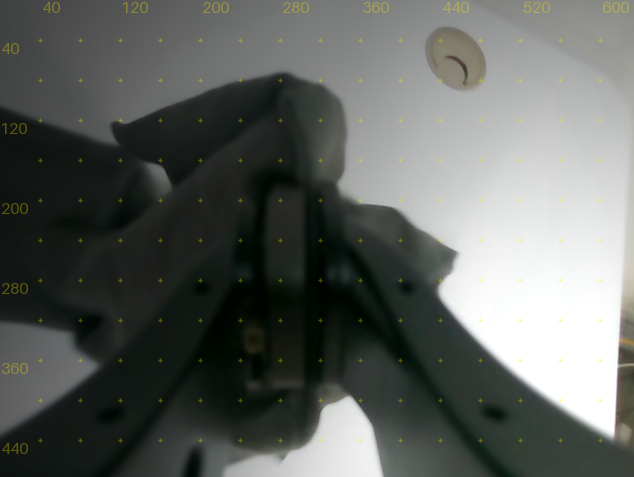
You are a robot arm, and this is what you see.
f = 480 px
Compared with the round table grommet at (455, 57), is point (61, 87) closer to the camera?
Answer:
yes
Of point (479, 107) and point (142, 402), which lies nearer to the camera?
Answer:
point (142, 402)
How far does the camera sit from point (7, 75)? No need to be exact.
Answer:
approx. 32 cm
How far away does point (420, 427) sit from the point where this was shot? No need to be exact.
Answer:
approx. 7 cm
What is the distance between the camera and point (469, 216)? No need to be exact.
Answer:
approx. 43 cm
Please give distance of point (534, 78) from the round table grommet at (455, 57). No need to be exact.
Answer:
approx. 10 cm
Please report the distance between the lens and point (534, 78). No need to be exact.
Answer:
approx. 50 cm
